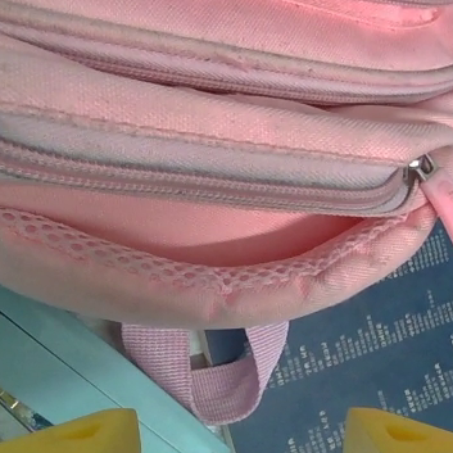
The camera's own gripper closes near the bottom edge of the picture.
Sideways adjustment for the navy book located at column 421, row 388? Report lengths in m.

0.089 meters right or so.

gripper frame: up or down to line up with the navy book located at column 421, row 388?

In the gripper's own frame, pointing straight at the navy book located at column 421, row 388 requires the gripper to move down.

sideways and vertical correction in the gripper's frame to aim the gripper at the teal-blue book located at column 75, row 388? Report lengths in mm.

The sideways and vertical offset from the gripper's axis to the teal-blue book located at column 75, row 388 is 49 millimeters left and 36 millimeters down.

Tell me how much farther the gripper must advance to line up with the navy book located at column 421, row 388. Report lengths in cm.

It's 11.6 centimeters.

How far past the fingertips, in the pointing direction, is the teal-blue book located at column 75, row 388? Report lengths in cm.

Close to 5.1 centimeters.

